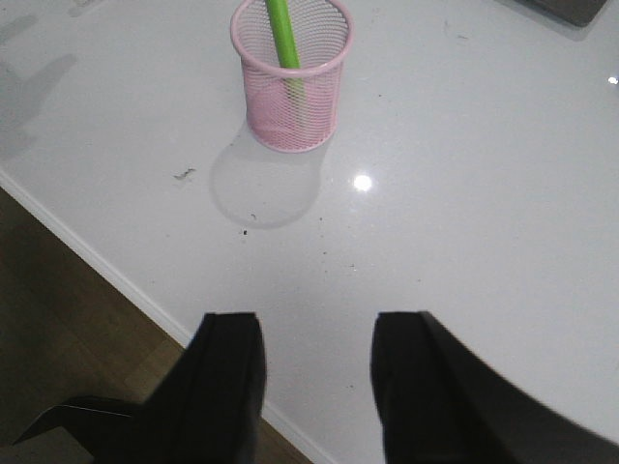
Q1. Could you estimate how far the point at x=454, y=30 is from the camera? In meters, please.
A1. The camera is 0.492 meters from the point at x=454, y=30.

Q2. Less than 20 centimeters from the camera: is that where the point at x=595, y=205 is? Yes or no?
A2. No.

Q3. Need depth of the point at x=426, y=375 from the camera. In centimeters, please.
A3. About 9.2 centimeters from the camera.

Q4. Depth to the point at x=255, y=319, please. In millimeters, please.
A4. Estimated at 112 millimeters.

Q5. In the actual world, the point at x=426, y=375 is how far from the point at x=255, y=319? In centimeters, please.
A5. Approximately 4.1 centimeters.

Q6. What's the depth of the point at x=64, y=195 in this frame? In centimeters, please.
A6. Depth: 38.7 centimeters.

